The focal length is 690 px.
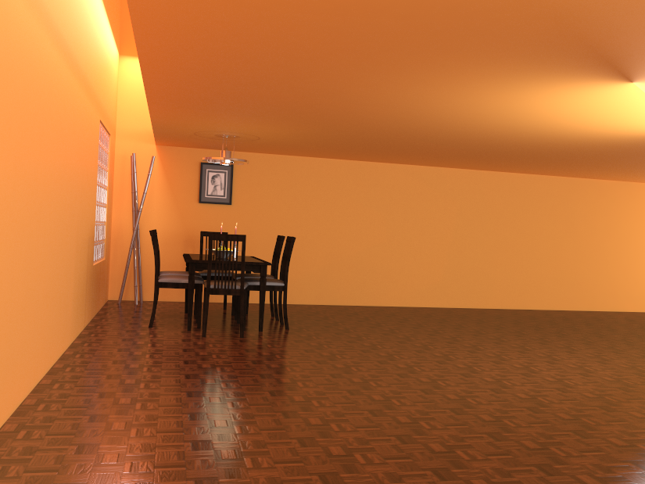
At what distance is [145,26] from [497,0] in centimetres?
154

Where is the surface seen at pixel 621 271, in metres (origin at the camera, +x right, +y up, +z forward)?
(3.94, -0.39, 8.97)

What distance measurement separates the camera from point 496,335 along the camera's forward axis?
20.4 ft

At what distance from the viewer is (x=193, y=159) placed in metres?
7.78

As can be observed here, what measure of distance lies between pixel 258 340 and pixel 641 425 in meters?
2.88

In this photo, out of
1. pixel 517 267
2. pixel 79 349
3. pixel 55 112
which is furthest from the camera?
pixel 517 267

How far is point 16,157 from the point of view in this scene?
115 inches

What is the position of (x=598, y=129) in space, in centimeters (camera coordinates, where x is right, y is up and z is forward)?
(205, 84, 506)

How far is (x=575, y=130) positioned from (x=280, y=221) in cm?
377

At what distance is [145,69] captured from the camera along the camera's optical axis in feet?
12.9

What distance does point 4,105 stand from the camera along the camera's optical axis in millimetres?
2660

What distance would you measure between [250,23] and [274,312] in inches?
166

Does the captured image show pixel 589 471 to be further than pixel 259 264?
No

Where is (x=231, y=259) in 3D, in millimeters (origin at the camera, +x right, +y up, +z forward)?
(-771, -153, 5948)

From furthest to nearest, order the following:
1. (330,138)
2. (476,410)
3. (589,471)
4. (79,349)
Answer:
(330,138), (79,349), (476,410), (589,471)

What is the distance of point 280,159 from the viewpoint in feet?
26.2

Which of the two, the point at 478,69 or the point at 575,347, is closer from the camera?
the point at 478,69

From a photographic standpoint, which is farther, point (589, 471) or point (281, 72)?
point (281, 72)

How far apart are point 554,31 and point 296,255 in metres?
5.50

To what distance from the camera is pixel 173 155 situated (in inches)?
305

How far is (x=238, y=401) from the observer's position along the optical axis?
3423 mm

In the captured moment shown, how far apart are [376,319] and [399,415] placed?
370cm

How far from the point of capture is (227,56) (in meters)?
3.53
